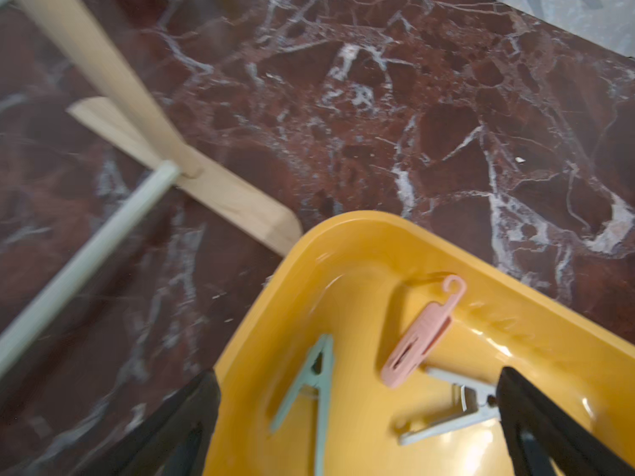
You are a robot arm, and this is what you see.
[request] Camera view: the pink peg near <424, 333> left or right of the gripper?
A. left
B. right
[reply] B.
[request] Camera view: the grey peg near <455, 426> left or right of the gripper?
A. right
B. left
[reply] A.
[request] Camera view: the yellow tray near <613, 408> left or right of the gripper?
A. right
B. left
[reply] A.
[request] Camera view: the teal peg near <323, 398> left or right of the gripper?
A. right
B. left
[reply] B.
